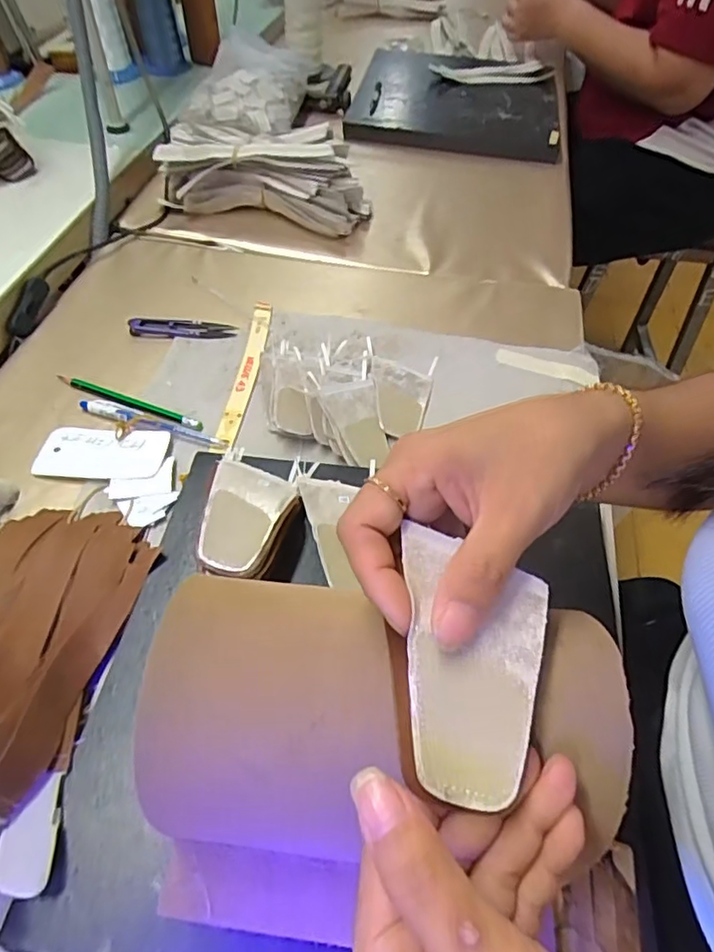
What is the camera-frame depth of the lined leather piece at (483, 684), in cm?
20.7
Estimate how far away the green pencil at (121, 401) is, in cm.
49.4
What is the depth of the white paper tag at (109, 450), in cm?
46.2
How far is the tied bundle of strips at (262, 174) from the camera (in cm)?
67.4
